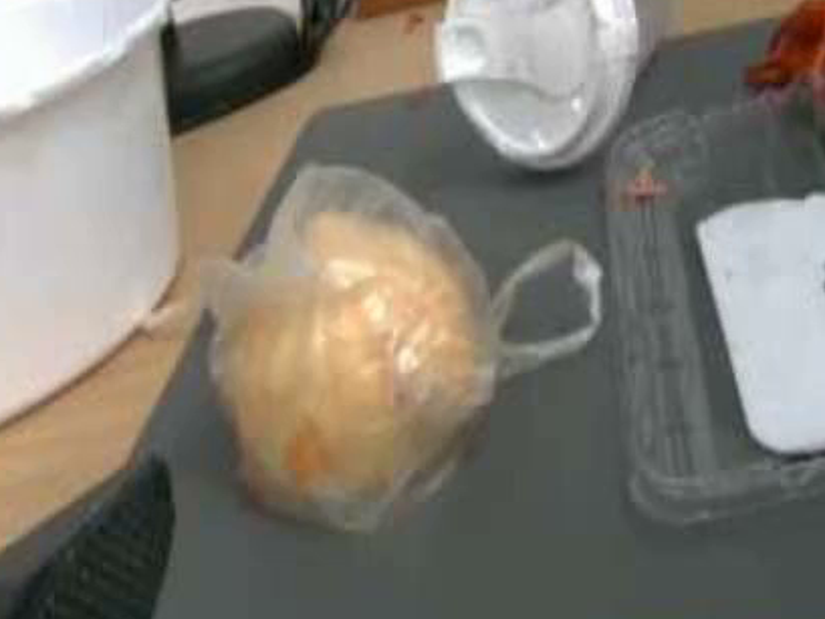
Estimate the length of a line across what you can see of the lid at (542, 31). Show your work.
True span ≈ 8.6 cm
Edge pixels: (449, 4), (637, 59)
Span in the image = √((637 − 449)² + (59 − 4)²) = 196 px
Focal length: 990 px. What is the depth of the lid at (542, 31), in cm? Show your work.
Distance from the camera = focal length × true span ÷ span in the image = 990 × 8.6 ÷ 196 = 43.4 cm
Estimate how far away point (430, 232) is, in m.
0.316
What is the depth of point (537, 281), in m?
0.377
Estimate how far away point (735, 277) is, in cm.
34.1
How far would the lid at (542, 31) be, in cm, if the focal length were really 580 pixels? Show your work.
Distance from the camera = focal length × true span ÷ span in the image = 580 × 8.6 ÷ 196 = 25.4 cm
